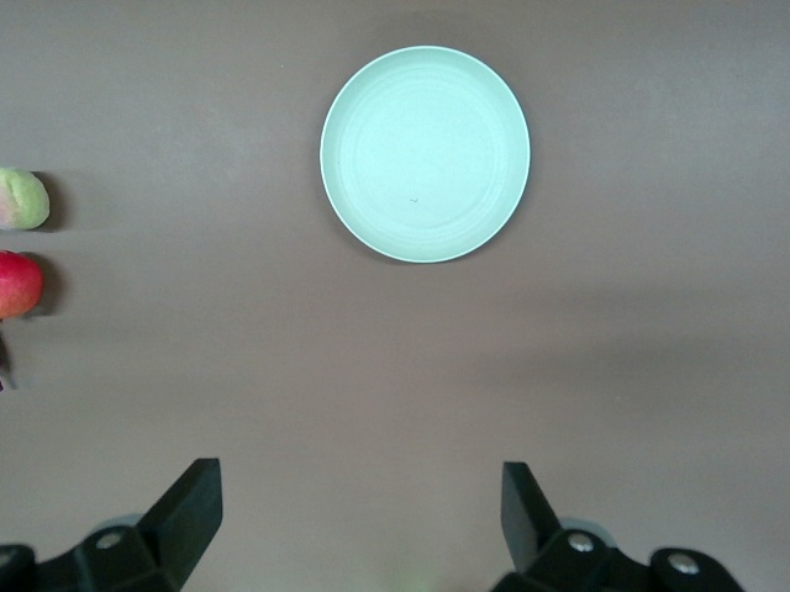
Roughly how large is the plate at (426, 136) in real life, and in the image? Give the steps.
Real size: about 23.1 cm
Edges: (425, 46), (425, 262)
Size in pixels = 262 - 46 = 216 px
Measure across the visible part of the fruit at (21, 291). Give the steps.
Real size: about 6.6 cm
Edges: (21, 255), (21, 313)
Size in pixels = 313 - 255 = 58 px
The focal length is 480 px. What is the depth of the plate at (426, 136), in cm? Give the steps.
Depth = focal length * real size / size in pixels = 480 * 23.1 / 216 = 51.3 cm
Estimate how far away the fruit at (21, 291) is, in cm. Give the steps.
Depth = focal length * real size / size in pixels = 480 * 6.6 / 58 = 54.6 cm
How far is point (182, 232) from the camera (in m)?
0.56
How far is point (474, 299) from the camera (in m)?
0.57
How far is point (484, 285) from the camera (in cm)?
56.8
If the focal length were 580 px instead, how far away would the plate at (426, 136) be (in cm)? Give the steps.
Depth = focal length * real size / size in pixels = 580 * 23.1 / 216 = 62.0 cm
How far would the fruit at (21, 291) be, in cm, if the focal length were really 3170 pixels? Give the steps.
Depth = focal length * real size / size in pixels = 3170 * 6.6 / 58 = 360.7 cm
